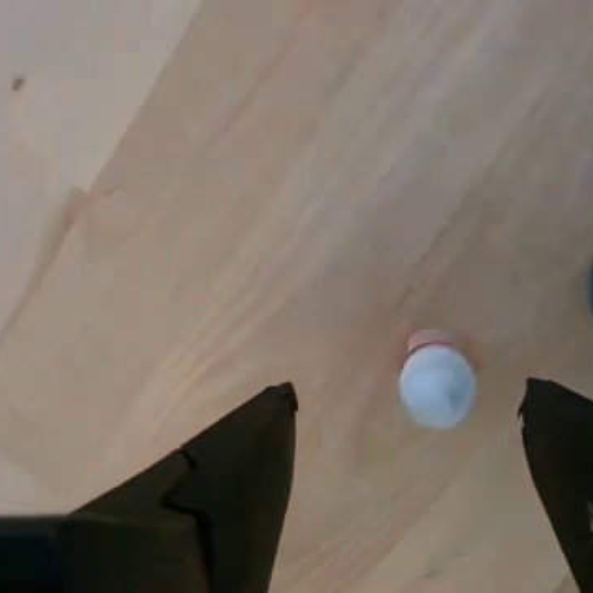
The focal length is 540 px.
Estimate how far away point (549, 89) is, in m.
0.15
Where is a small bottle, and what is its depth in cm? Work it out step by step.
Location: (437, 379)
Endpoints: (399, 378), (475, 378)
Apparent size = 475 - 399 = 76 px
Real size ~ 1.8 cm
Depth = focal length * real size / apparent size = 540 * 1.8 / 76 = 12.8 cm
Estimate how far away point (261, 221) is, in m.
0.16
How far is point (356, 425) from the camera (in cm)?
16.9
